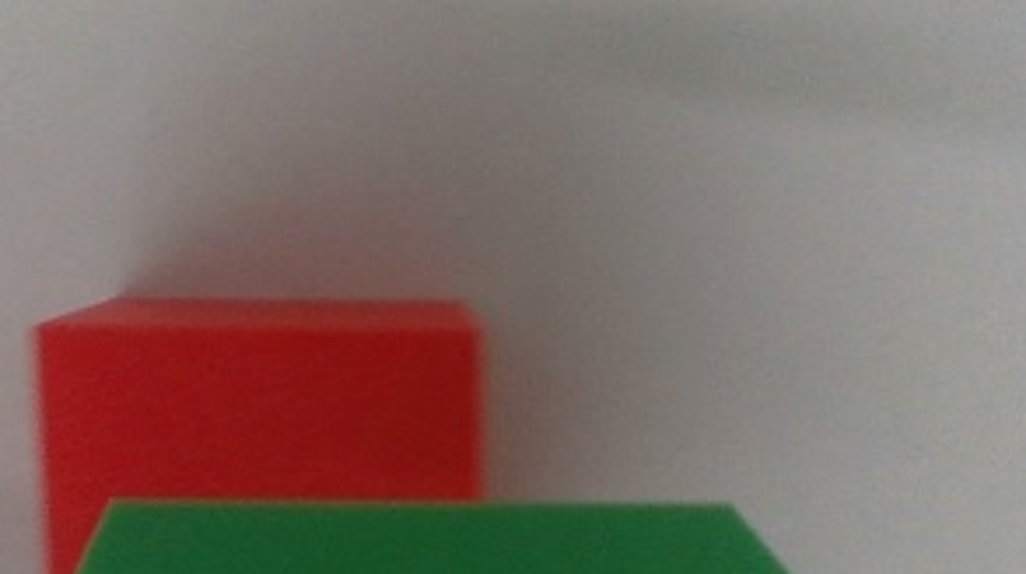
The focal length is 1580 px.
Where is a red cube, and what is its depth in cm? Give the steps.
Position in the image: (260, 421)
Edges: (40, 460), (484, 440)
Span in pixels = sqrt((484 - 40)^2 + (460 - 440)^2) = 444 px
Physical span: about 5.1 cm
Distance from the camera = focal length * physical span / span in pixels = 1580 * 5.1 / 444 = 18.1 cm
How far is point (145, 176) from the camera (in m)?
0.218
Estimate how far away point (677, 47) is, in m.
0.212
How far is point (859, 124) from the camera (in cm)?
21.2
